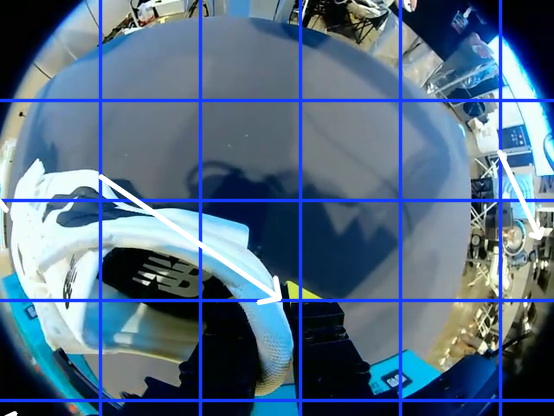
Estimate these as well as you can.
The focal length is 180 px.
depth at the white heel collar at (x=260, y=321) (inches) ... 2.5
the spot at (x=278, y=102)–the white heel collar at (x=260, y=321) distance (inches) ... 9.0
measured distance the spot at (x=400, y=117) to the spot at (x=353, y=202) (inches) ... 8.2
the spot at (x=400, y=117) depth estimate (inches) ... 9.5
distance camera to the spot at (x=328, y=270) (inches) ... 8.3
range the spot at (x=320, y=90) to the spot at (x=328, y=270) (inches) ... 9.6
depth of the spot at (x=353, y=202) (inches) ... 8.6
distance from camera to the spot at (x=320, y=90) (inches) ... 8.3
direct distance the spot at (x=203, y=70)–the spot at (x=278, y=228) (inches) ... 9.4
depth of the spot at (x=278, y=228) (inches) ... 7.9
